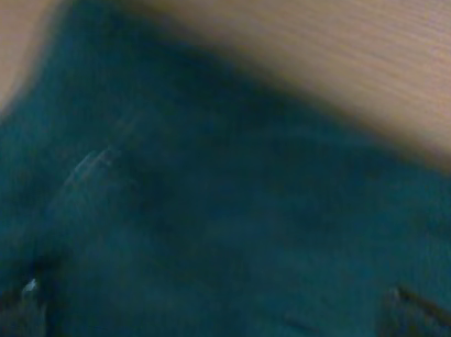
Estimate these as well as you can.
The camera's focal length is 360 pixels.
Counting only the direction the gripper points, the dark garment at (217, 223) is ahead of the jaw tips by 13.8 cm.
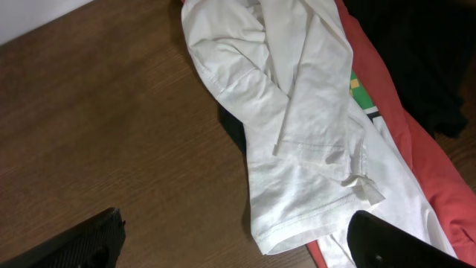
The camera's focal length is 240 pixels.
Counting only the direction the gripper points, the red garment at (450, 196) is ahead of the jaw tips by 14.1 cm.
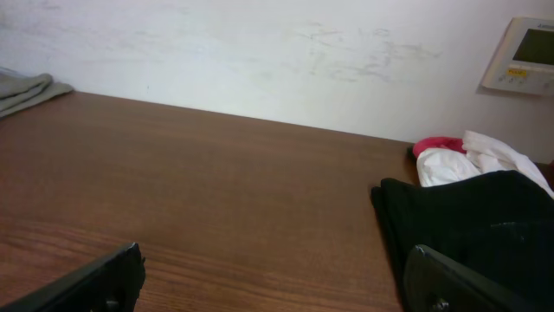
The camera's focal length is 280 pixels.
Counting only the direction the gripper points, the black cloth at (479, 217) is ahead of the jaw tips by 23.0 cm.
